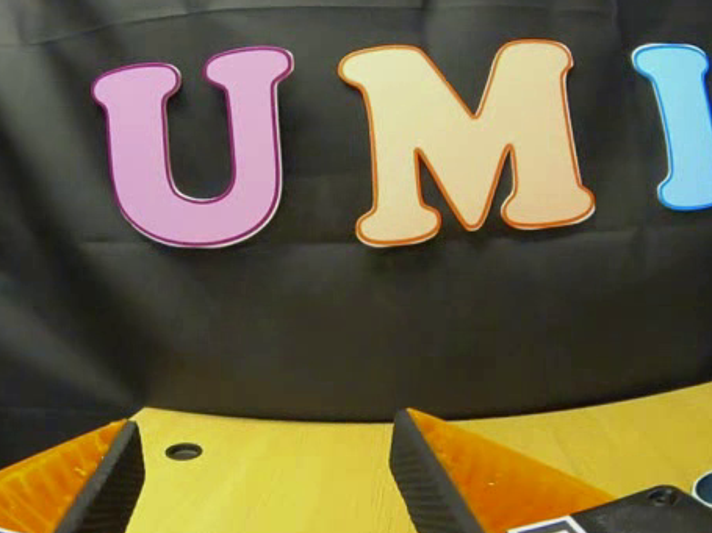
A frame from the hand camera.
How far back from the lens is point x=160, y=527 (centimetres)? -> 44.9cm or so.
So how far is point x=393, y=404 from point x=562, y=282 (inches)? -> 13.1in or so.
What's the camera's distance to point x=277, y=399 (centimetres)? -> Depth: 77.5cm.
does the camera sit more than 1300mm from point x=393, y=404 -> No.
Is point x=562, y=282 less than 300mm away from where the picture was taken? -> No.
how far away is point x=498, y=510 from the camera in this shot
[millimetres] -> 98mm.
